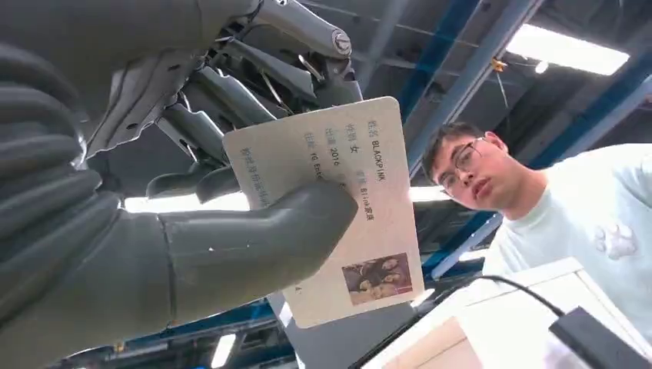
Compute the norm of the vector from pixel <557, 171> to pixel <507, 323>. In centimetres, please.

Straight line: 51.4 cm.

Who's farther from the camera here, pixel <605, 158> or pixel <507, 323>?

Pixel <605, 158> is the farther one.

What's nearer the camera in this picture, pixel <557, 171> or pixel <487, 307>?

Pixel <487, 307> is nearer the lens.

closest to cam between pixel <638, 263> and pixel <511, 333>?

Pixel <511, 333> sits closer.

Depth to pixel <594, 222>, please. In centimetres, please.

Around 58.4 cm.

